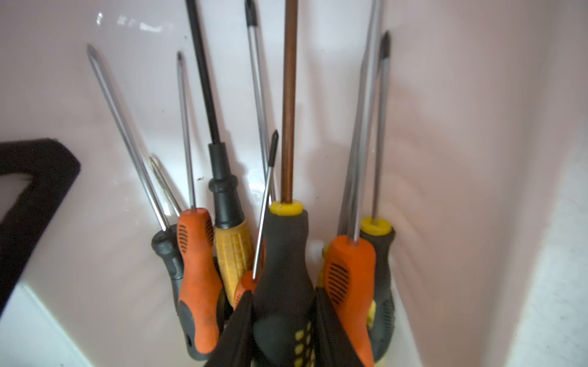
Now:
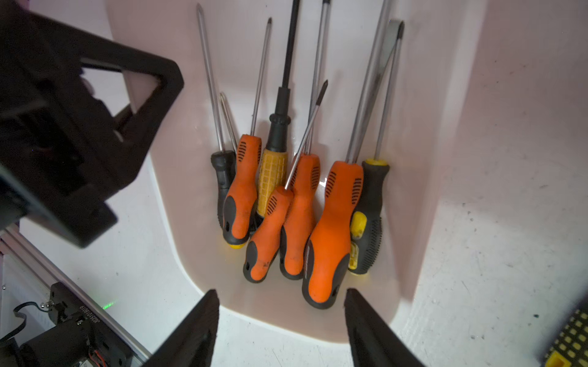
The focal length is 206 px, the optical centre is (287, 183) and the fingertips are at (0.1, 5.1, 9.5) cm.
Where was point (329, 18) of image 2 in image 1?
[262, 46]
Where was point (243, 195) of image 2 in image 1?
[199, 296]
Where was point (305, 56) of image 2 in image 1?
[240, 96]
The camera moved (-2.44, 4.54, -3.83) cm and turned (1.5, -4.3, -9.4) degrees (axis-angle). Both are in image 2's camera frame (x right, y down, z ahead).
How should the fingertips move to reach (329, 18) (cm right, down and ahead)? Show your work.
In image 1: (262, 46)
Lens distortion: small, but non-square pixels can throw off triangulation
Depth by eye ~ 14.7 cm
Right of the camera ~ 3.0 cm
Down from the camera ~ -11.0 cm
From the fingertips = (right, down, depth) - fingertips = (3.0, -11.0, 14.7) - (0.1, 5.1, 9.5) = (2.9, -16.1, 5.2) cm
Between the fingers? no
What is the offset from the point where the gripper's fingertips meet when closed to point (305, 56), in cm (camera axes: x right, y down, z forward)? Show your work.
In image 1: (240, 96)
Lens distortion: small, but non-square pixels can throw off triangulation
Depth by eye ~ 15.7 cm
Right of the camera ~ 1.4 cm
Down from the camera ~ -9.0 cm
From the fingertips = (right, down, depth) - fingertips = (1.4, -9.0, 15.7) - (0.1, 5.1, 9.5) = (1.3, -14.1, 6.2) cm
Between the fingers? no
